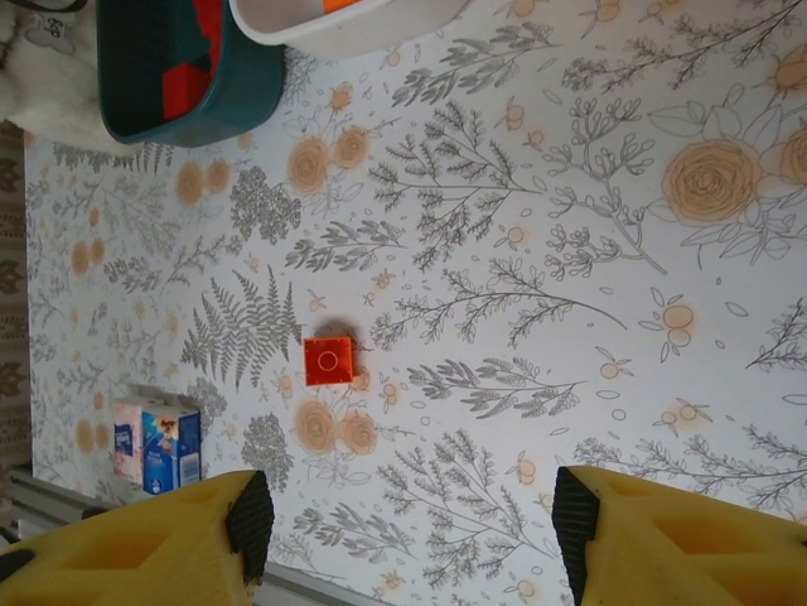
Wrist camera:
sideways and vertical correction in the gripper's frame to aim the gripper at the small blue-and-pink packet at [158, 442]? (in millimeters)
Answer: left by 217 millimeters / down by 220 millimeters
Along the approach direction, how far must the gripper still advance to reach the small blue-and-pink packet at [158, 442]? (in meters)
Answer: 0.268 meters
